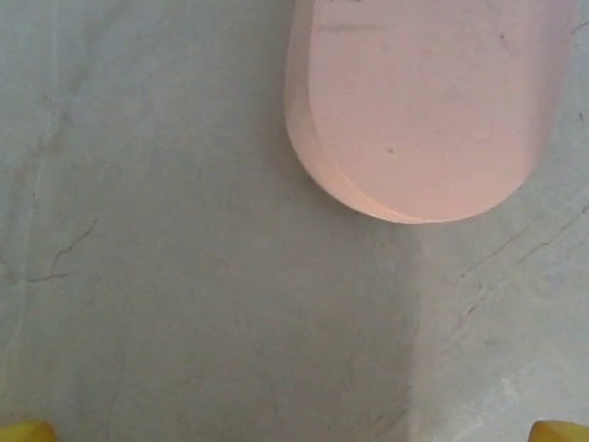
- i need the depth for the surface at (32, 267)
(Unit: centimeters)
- 9.1 cm, roughly.
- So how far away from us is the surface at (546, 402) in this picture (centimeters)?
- About 11.6 cm.
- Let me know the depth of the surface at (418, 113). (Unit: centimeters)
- That's 7.9 cm.
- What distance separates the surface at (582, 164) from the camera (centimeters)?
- Roughly 11.5 cm.
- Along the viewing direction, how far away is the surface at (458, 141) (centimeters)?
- Somewhere near 8.2 cm.
